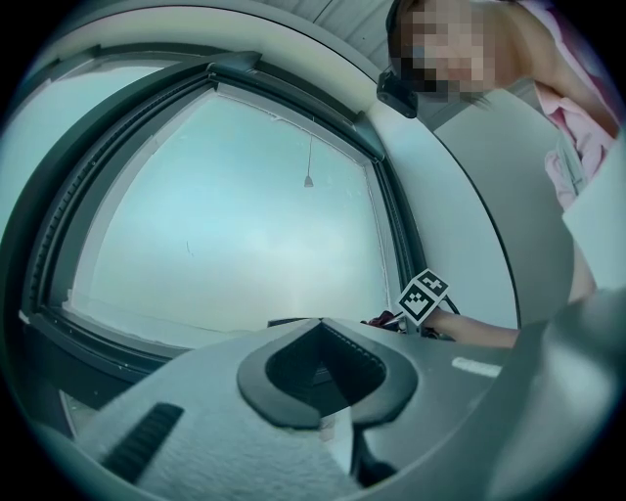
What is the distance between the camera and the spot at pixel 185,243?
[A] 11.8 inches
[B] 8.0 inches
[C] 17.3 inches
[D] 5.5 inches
[B]

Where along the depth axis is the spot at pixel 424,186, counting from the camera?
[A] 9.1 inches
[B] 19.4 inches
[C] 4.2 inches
[B]

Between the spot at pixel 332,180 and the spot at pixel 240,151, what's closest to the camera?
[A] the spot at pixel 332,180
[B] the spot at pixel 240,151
[B]

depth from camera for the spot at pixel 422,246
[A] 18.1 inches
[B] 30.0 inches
[A]

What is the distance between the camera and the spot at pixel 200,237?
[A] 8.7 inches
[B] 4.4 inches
[A]

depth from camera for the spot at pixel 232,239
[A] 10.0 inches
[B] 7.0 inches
[A]

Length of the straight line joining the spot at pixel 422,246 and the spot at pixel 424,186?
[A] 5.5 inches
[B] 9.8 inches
[B]

